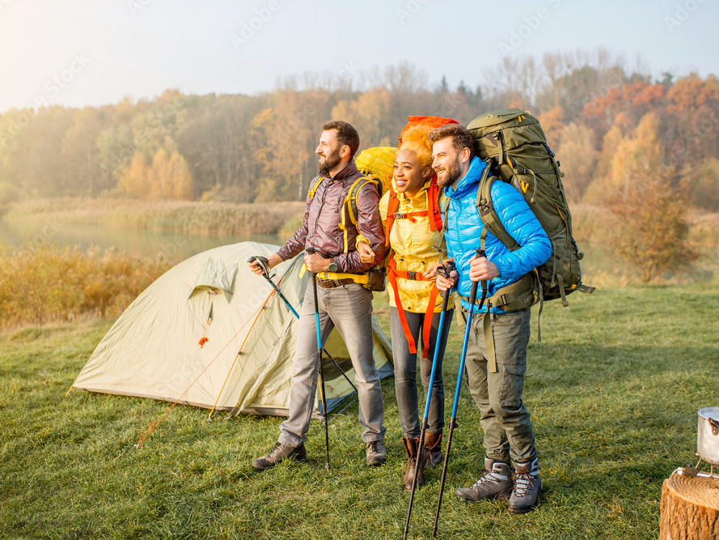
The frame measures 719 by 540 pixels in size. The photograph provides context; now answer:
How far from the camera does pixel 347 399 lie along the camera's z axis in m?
4.52

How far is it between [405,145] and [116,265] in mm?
9371

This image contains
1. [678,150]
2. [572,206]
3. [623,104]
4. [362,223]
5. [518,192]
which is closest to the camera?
[518,192]

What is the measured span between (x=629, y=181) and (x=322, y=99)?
2501 cm

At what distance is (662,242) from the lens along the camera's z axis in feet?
43.2

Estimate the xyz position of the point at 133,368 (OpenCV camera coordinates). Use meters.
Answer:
(-2.01, 0.88, 4.64)

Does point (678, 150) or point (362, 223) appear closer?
point (362, 223)

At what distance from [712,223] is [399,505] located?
24.2m

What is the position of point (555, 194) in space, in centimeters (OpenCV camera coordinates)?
(98, -38, 260)

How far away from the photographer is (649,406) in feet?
14.0

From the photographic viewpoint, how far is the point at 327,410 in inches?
168

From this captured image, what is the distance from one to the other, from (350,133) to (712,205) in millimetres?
41135

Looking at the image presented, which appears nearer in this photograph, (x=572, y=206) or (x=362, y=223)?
(x=362, y=223)

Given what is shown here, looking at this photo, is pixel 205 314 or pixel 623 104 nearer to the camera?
pixel 205 314

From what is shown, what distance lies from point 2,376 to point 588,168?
38310mm

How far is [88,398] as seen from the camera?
4.58 metres

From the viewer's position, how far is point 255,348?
4.37 metres

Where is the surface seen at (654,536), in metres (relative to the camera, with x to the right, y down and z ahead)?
(1.41, 1.28, 2.50)

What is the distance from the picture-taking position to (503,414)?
2602mm

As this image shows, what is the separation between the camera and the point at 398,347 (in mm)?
2940

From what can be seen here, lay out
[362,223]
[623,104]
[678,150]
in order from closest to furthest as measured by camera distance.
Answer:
1. [362,223]
2. [678,150]
3. [623,104]

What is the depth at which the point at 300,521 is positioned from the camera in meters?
2.75

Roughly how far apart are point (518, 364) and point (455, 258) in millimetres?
612
